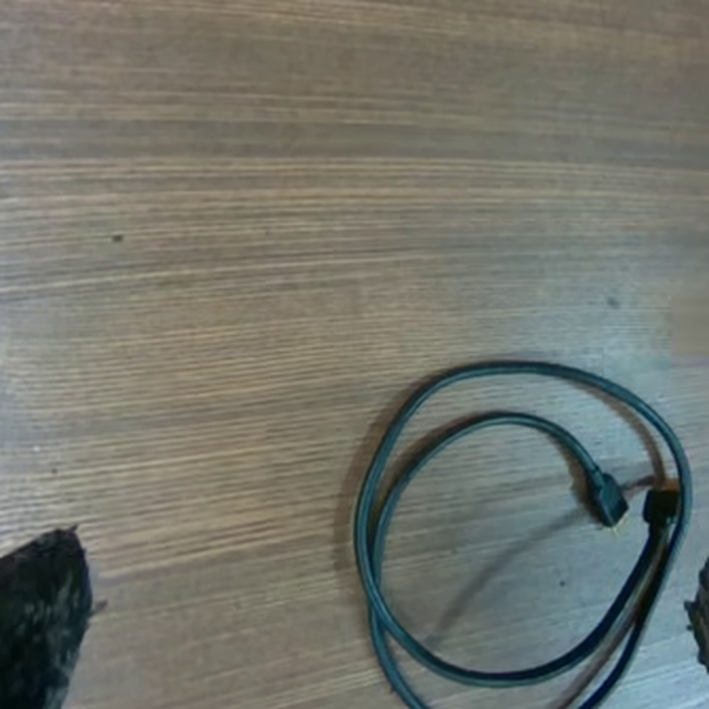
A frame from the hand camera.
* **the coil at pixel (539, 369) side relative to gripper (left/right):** Right.
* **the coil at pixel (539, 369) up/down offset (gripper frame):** Down by 3.1 inches.
